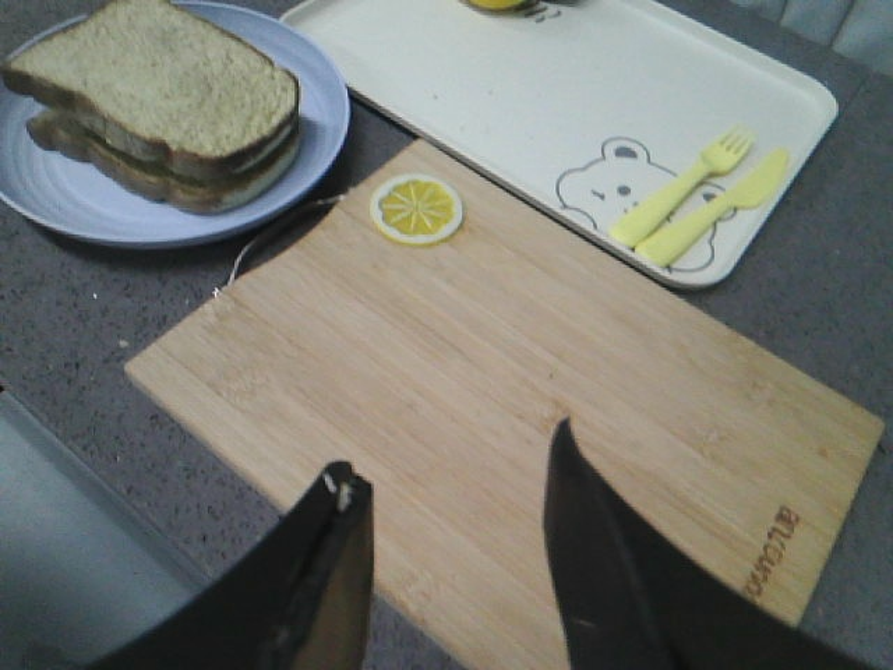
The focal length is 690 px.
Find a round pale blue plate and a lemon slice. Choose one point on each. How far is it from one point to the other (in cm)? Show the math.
Round pale blue plate: at (63, 194), depth ≈ 42.2 cm
Lemon slice: at (413, 208), depth ≈ 42.3 cm
Difference in the image plane ≈ 21.3 cm
Depth difference = 42.3 − 42.2 = 0.1 cm
Straight-line distance = √(difference in the image plane² + depth difference²) = √(21.3² + 0.1²) = 21.3 cm
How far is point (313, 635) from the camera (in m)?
0.077
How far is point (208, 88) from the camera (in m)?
0.413
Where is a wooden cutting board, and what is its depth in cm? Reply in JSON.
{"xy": [429, 366], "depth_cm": 36.8}
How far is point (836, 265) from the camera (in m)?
0.463
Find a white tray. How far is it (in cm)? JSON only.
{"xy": [568, 101], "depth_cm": 52.3}
